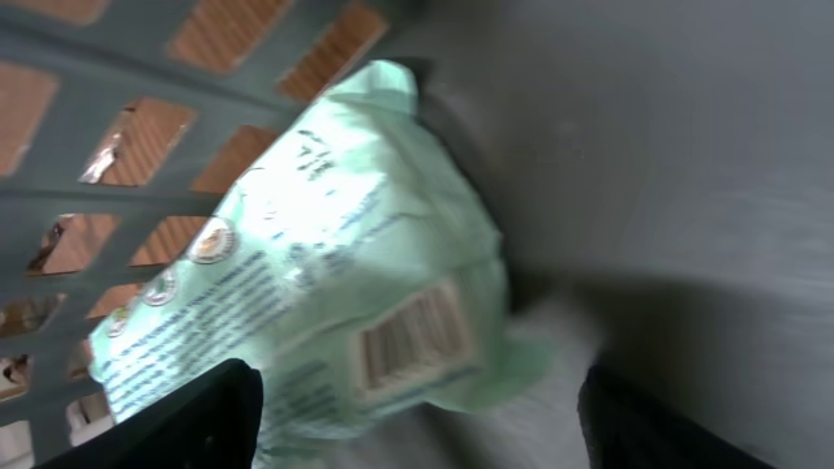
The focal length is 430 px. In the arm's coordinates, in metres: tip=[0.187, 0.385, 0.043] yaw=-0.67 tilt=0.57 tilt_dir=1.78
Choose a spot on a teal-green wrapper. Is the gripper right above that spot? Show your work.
Teal-green wrapper: at (334, 284)
Going straight down, the gripper lands at: (414, 385)
Gap right in the picture ≈ -0.018 m
Gap up in the picture ≈ 0.021 m
Picture right, in the arm's axes = (cos(yaw), sin(yaw)) = (cos(-0.67), sin(-0.67)) = (0.784, -0.621)
Picture up, in the arm's axes = (-sin(yaw), cos(yaw)) = (0.621, 0.784)
Move = gap right × picture right + gap up × picture up = -0.018 × (0.784, -0.621) + 0.021 × (0.621, 0.784) = (-0.001, 0.028) m
New position = tip + move = (0.187, 0.385) + (-0.001, 0.028) = (0.186, 0.413) m
Distance to move = √((-0.001)² + 0.028²) = 0.028 m
Lined up (within 0.02 m)? 0.028 ≥ 0.02, so no
